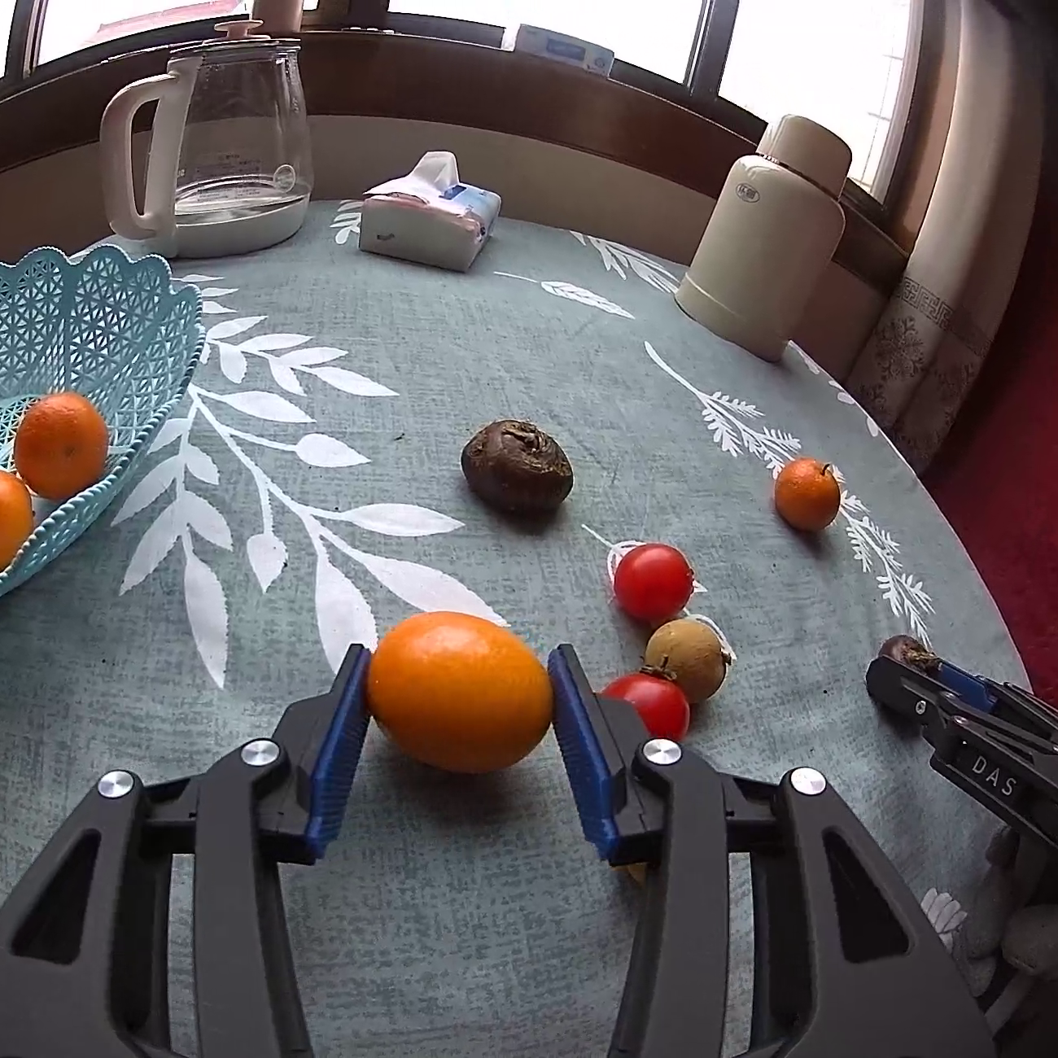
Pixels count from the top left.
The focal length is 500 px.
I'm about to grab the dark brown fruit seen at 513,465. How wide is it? 1.6 inches
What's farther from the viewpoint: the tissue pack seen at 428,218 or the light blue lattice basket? the tissue pack
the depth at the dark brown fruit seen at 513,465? 7.0 inches
